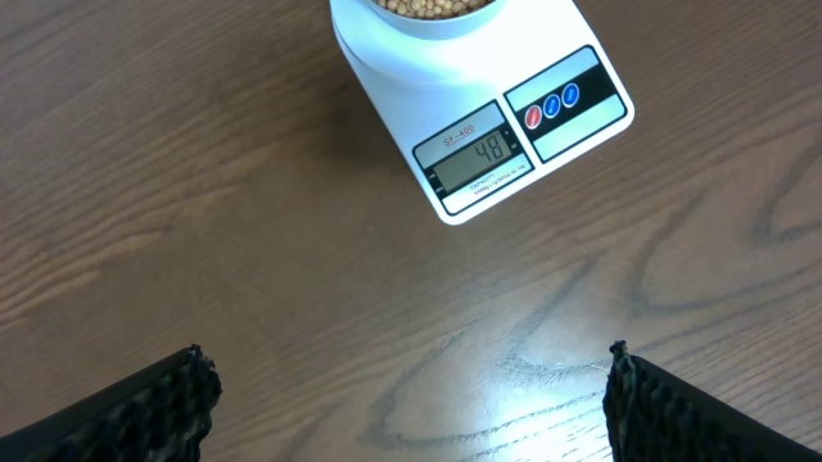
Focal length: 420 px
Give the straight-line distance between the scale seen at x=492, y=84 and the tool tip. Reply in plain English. Right now, the scale seen at x=492, y=84 is 236 millimeters from the gripper tips.
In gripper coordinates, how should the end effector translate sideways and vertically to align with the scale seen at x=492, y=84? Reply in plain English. Aligning the claw with the scale seen at x=492, y=84 in the tool frame takes 53 millimeters right and 38 millimeters up.
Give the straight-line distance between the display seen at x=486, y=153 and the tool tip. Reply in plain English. Right now, the display seen at x=486, y=153 is 215 millimeters from the gripper tips.
